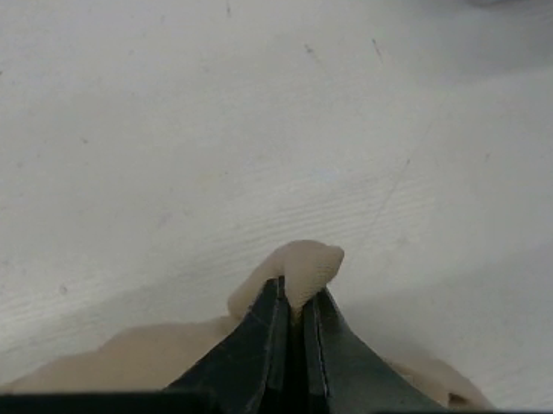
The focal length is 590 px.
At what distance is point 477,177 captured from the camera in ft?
1.168

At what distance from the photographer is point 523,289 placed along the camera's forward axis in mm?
344

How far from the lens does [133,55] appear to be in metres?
0.383

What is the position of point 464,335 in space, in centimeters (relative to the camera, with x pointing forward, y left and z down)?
(34.2, -11.2, 7.7)

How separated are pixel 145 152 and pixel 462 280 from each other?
0.211m

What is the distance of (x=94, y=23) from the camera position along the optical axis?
15.29 inches

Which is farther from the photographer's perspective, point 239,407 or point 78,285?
point 78,285

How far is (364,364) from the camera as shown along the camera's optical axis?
0.299 feet

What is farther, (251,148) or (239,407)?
(251,148)

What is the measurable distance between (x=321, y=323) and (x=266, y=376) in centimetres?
2.7

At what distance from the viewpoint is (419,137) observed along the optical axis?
0.362 metres

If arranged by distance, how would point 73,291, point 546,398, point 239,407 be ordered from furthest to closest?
point 73,291
point 546,398
point 239,407

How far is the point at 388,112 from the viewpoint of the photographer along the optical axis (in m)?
0.366

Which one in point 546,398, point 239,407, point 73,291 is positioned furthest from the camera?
point 73,291

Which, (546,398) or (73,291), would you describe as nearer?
(546,398)

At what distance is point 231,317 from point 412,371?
11.1 cm

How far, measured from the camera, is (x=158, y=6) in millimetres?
387

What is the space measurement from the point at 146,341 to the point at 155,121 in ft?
0.448

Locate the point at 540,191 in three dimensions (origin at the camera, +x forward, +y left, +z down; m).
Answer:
(0.352, -0.162, -0.010)

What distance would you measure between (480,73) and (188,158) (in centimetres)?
19.1

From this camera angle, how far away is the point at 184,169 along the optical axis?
1.212ft

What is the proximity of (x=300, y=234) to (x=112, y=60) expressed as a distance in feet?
0.542

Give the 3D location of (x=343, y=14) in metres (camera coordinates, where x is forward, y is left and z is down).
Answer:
(0.378, -0.043, -0.124)
